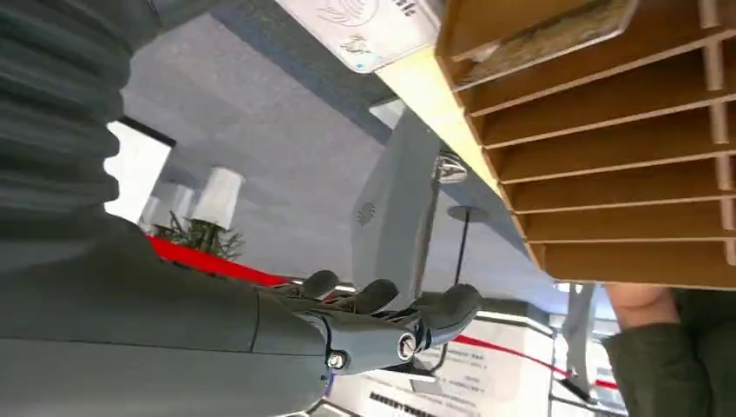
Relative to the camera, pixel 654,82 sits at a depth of 0.162 m.
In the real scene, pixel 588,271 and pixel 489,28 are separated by 0.164 m, point to point.
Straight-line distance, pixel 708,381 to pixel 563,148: 0.654 m.
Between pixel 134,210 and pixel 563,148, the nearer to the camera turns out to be pixel 563,148.
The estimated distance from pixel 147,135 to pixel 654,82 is 2.866 m.
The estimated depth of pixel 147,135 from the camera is 2.495 m.
